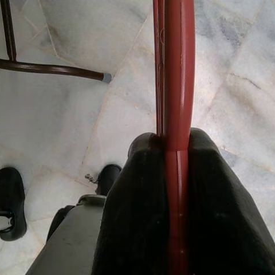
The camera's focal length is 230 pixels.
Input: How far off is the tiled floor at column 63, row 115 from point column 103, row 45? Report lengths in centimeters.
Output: Roughly 21.8 centimeters.
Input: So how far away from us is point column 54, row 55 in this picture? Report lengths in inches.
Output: Roughly 24.5 inches.
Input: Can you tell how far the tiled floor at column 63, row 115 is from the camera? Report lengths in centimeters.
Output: Roughly 62.1 centimeters.
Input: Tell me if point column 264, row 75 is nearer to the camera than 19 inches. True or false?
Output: False.
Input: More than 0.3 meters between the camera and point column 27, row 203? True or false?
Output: True.
